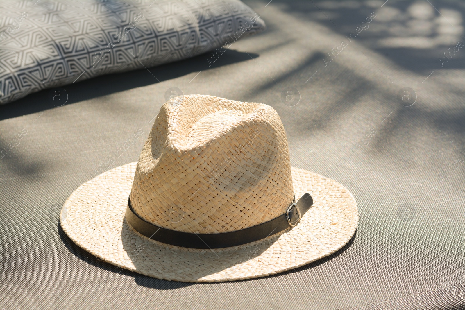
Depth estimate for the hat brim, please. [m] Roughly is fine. 0.68 metres
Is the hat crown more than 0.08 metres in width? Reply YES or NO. YES
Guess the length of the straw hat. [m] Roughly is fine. 0.32 metres
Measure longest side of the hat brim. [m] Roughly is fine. 0.33 metres
